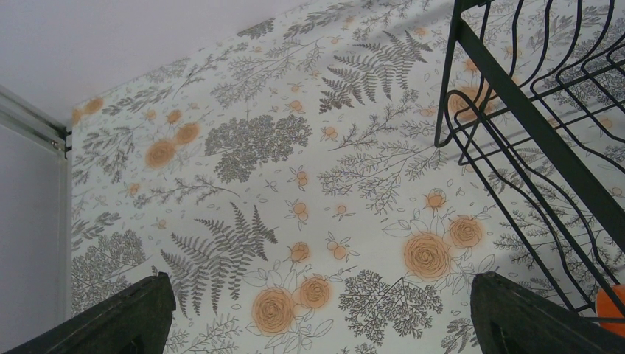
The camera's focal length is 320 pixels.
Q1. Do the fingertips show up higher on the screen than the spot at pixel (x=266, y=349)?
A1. yes

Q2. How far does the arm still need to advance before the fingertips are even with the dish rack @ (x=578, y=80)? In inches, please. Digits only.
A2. 10.5

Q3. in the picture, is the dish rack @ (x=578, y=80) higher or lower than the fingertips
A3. higher

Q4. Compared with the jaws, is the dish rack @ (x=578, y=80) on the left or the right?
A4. right

